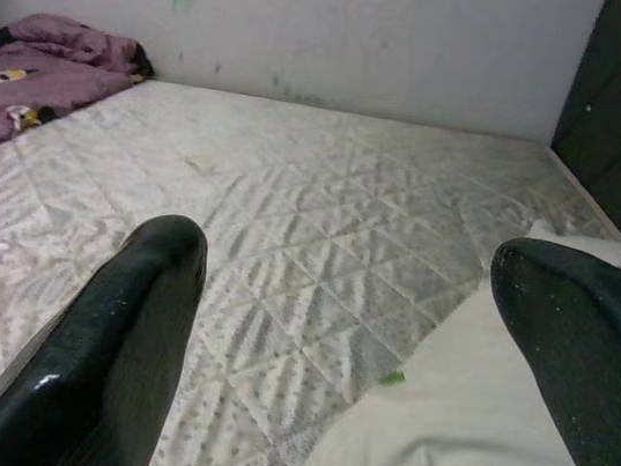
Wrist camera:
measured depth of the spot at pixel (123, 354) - 0.064 m
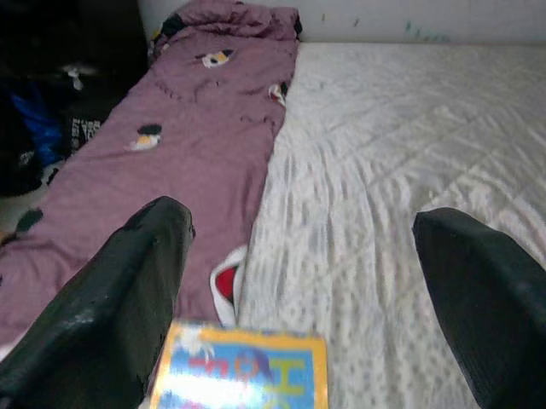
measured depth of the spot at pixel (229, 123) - 0.819 m
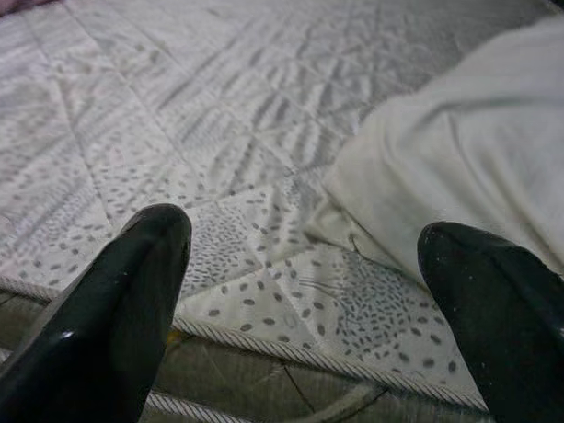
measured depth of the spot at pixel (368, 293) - 0.312 m
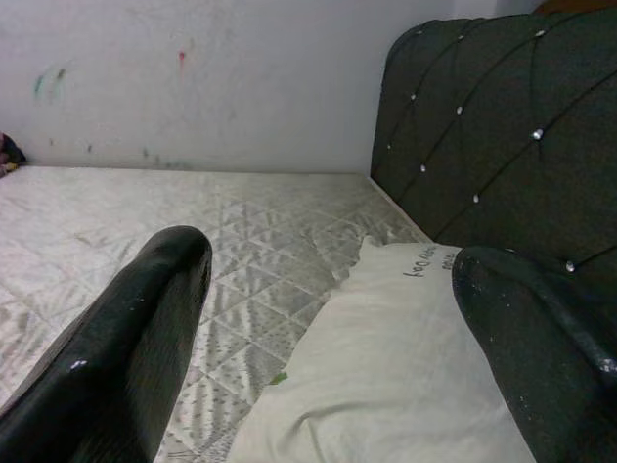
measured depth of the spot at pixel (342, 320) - 0.551 m
